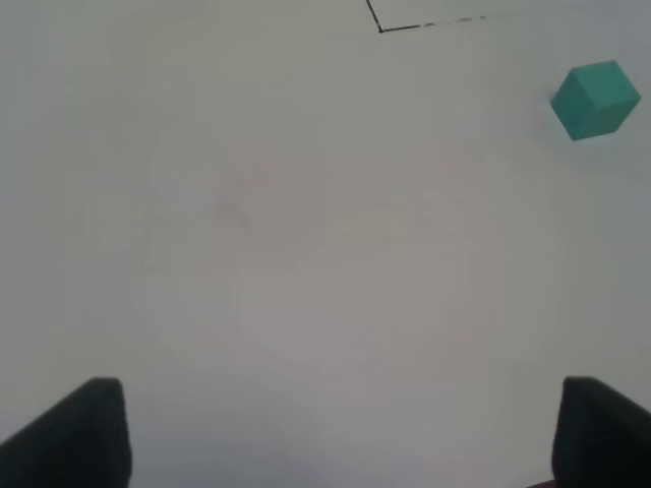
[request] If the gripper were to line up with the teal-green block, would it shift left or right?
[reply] Hmm, right.
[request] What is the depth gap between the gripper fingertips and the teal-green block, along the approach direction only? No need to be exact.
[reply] It's 35 centimeters.
